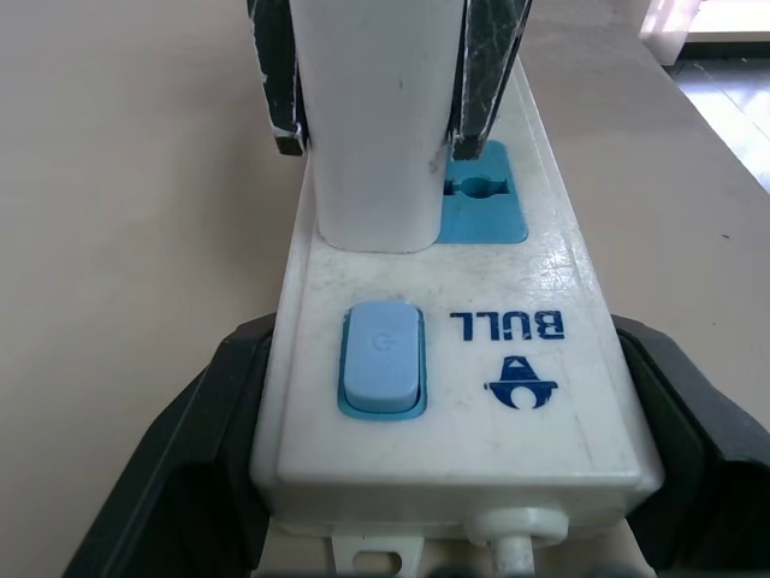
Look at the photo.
Quick check: width of the pale blue switch? Reply in plain English.
=> It's about 11 millimetres across.
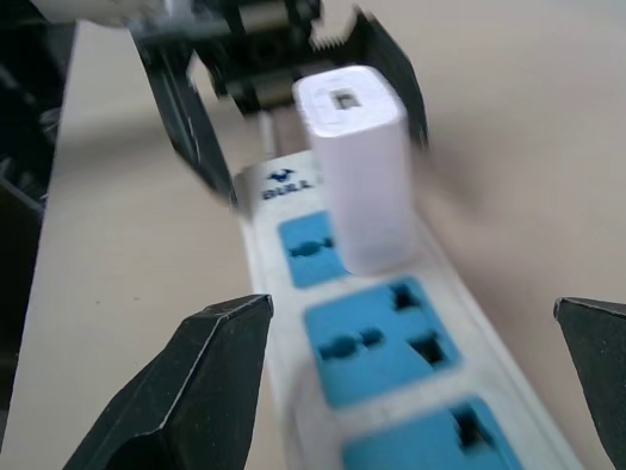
Quick check: width of the white charger? Reply in plain English.
=> It's about 24 millimetres across.
